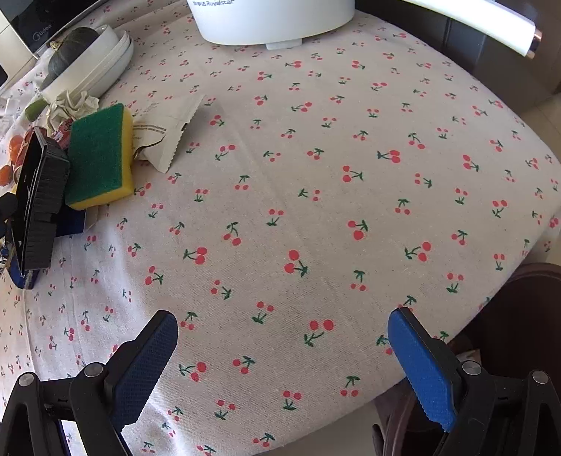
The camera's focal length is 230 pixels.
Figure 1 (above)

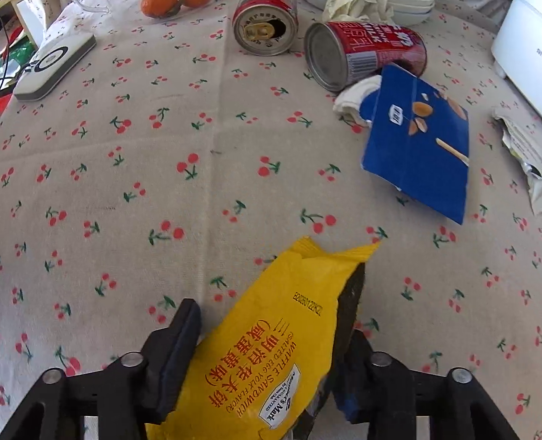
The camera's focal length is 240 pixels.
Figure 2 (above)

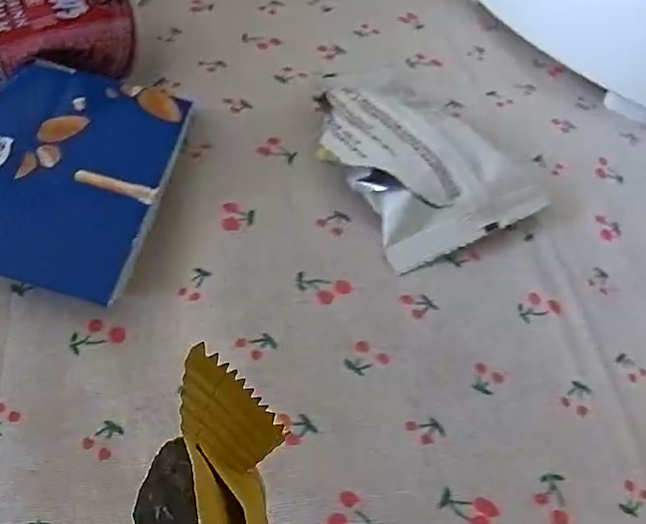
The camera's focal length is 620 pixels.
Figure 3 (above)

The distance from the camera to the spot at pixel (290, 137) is 286 millimetres.
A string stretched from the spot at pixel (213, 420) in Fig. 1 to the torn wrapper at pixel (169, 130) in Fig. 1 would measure 220 millimetres.
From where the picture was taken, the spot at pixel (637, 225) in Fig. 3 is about 295 millimetres away.
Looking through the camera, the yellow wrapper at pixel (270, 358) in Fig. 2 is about 79 millimetres away.
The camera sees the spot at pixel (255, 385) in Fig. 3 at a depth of 206 millimetres.
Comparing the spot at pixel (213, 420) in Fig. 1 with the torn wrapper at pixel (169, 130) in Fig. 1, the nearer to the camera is the spot at pixel (213, 420) in Fig. 1.
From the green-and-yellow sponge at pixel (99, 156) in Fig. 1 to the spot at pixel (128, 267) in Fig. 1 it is 97 millimetres.
